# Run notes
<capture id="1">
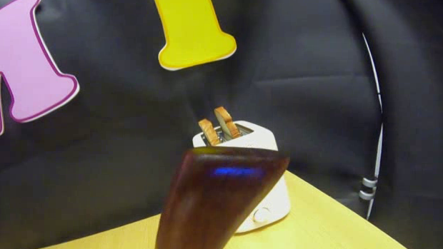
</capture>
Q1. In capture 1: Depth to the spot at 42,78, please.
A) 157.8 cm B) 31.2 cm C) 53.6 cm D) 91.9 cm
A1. B) 31.2 cm

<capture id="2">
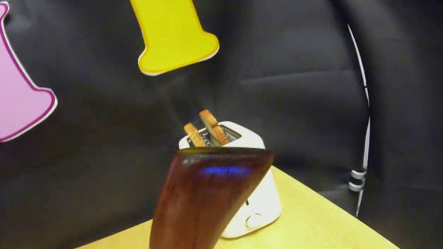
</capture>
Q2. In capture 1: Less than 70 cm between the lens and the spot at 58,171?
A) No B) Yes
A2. B) Yes

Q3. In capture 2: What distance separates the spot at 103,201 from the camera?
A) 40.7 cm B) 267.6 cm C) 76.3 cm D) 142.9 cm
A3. A) 40.7 cm

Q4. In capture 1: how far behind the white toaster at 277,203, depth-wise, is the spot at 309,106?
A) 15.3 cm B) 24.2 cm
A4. A) 15.3 cm

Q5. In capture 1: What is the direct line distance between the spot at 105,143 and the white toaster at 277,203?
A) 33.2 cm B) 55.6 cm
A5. A) 33.2 cm

